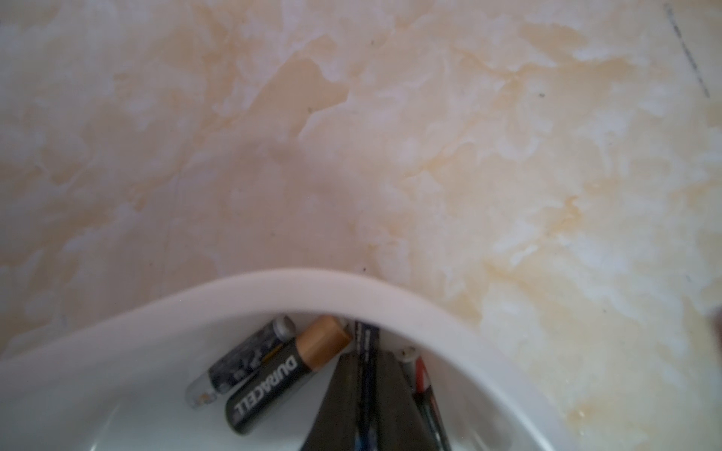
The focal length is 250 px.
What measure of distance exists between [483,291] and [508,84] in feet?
0.265

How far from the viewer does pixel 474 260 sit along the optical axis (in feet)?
0.330

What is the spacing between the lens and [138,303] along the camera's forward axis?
0.100 meters

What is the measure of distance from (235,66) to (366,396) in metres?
0.129

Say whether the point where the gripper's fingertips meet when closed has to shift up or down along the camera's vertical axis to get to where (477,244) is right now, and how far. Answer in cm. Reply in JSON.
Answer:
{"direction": "up", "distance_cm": 4.2}

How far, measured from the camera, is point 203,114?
106 mm

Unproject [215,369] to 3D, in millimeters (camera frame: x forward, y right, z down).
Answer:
(90, -53, 49)

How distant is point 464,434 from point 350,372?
5.4 cm

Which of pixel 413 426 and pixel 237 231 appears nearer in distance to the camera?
pixel 413 426

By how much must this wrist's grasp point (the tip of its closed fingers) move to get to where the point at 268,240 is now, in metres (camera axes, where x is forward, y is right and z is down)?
(0.006, -0.038, -0.044)

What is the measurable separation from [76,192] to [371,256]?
12.3 centimetres

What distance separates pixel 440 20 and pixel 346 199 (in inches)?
3.24

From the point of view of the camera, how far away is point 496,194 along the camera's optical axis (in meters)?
0.102

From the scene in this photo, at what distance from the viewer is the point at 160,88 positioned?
0.106 metres

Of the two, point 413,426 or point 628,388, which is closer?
point 413,426

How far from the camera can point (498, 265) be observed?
3.95 inches

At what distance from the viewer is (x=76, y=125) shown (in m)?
0.105

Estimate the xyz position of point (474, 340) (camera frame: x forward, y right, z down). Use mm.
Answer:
(98, 43, 43)

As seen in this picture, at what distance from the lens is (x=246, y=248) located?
0.101m

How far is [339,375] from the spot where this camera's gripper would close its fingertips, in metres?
0.018

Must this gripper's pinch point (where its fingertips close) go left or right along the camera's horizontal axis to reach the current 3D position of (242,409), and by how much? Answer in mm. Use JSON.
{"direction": "left", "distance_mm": 41}

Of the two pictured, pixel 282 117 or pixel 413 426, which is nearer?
pixel 413 426

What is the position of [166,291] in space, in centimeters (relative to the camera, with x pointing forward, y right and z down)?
(10.0, -7.8, 2.5)

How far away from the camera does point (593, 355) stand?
0.321 ft

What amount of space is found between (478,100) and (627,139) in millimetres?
63
